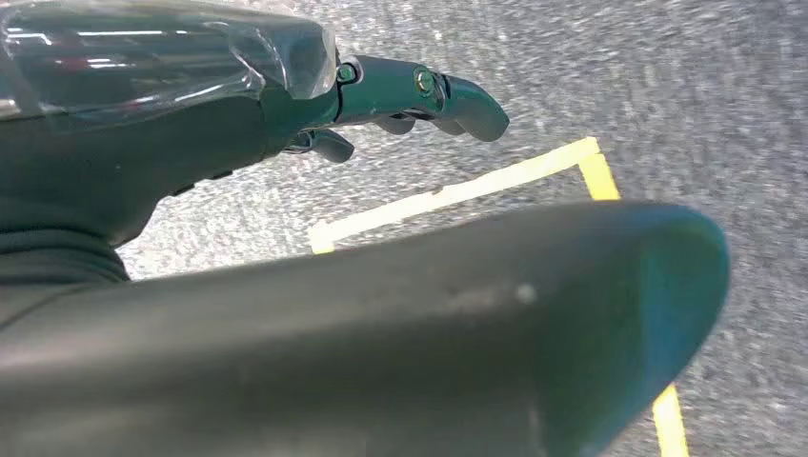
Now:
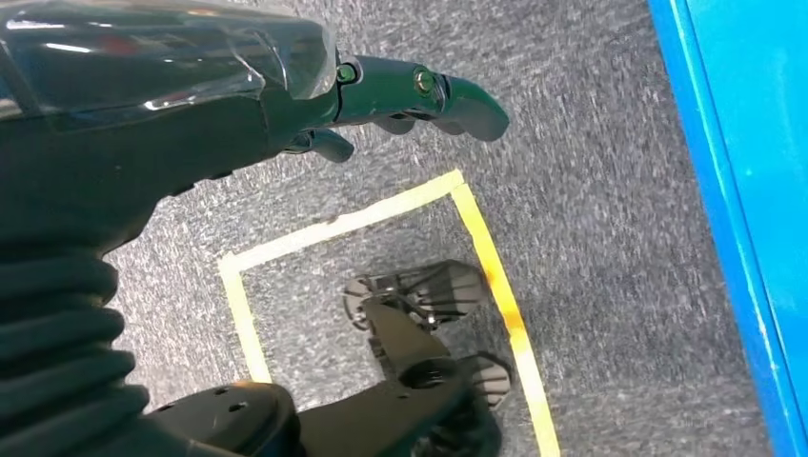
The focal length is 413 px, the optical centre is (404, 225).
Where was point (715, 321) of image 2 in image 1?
out of view
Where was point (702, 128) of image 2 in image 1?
out of view
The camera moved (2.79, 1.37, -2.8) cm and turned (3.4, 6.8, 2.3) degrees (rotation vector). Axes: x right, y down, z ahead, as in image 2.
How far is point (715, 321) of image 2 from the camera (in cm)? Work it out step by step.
Match in image 1: out of view, so can't triangulate
Depth: about 46.5 cm
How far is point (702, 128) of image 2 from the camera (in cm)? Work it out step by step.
Match in image 1: out of view, so can't triangulate
Depth: about 26.6 cm
